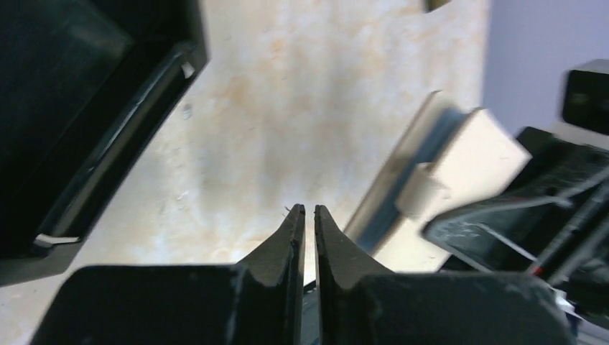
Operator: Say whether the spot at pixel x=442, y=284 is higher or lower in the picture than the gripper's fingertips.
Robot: lower
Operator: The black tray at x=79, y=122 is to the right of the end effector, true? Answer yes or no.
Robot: no
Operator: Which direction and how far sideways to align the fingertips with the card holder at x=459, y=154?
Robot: 76 millimeters right
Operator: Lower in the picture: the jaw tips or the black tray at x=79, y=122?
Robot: the jaw tips
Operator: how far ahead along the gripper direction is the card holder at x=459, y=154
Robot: 26 millimeters
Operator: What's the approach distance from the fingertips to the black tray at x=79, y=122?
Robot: 26 millimeters
